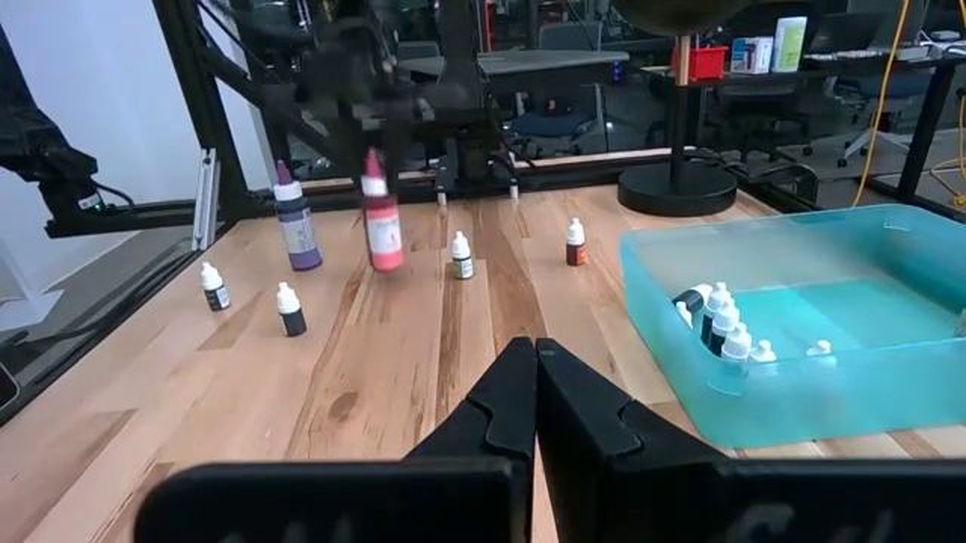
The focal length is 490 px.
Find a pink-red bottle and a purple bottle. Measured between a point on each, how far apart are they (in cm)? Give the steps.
Pink-red bottle: at (381, 205), depth ≈ 47.0 cm
Purple bottle: at (290, 201), depth ≈ 52.6 cm
Offset in the image plane ≈ 11.1 cm
Depth offset = 52.6 - 47.0 = 5.6 cm
Straight-line distance = √(offset in the image plane² + depth offset²) = √(11.1² + 5.6²) = 12.4 cm
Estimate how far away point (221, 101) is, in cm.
68.6
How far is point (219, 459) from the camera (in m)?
0.31
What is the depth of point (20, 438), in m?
0.34
